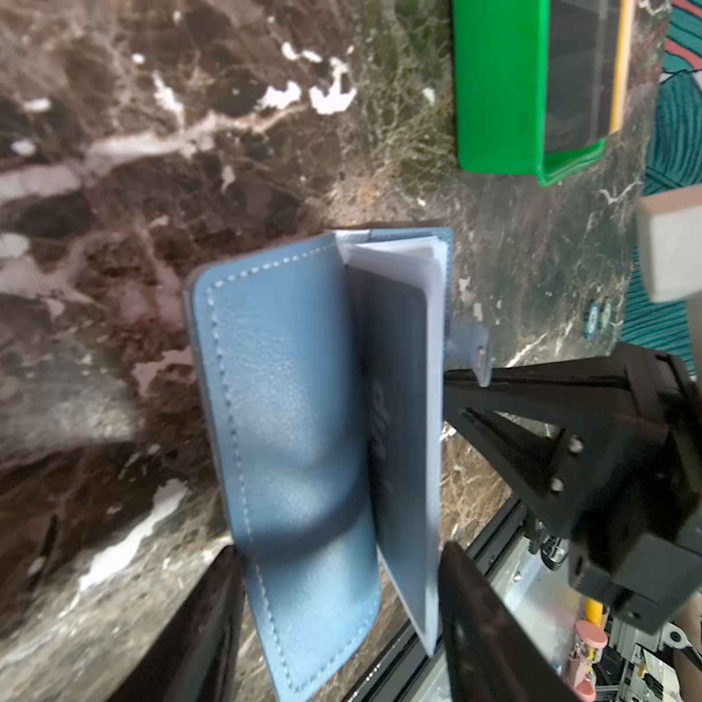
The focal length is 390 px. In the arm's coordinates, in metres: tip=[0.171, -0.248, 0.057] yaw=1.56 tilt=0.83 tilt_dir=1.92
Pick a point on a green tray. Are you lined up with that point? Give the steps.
Green tray: pixel (498, 92)
Going straight down, the gripper lands at: (304, 544)
Offset right in the picture ≈ 0.111 m
Offset up in the picture ≈ 0.128 m
Picture right, in the arm's axes = (cos(yaw), sin(yaw)) = (cos(1.56), sin(1.56)) = (0.011, 1.000)
Picture up, in the arm's axes = (-sin(yaw), cos(yaw)) = (-1.000, 0.011)
Move = offset right * picture right + offset up * picture up = 0.111 * (0.011, 1.000) + 0.128 * (-1.000, 0.011) = (-0.127, 0.112) m
New position = tip + move = (0.171, -0.248) + (-0.127, 0.112) = (0.044, -0.136) m
Distance to move = sqrt((-0.127)^2 + 0.112^2) = 0.169 m
Lined up (within 0.02 m)? 0.169 >= 0.02, so no
